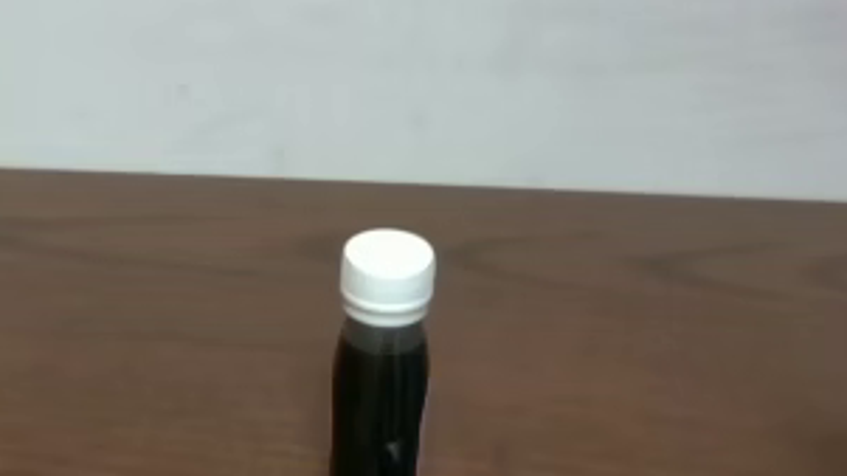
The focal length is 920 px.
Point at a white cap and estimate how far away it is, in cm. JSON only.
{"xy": [386, 260], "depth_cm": 28.7}
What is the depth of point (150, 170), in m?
0.625
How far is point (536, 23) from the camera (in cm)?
54.8
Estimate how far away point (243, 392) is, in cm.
41.4
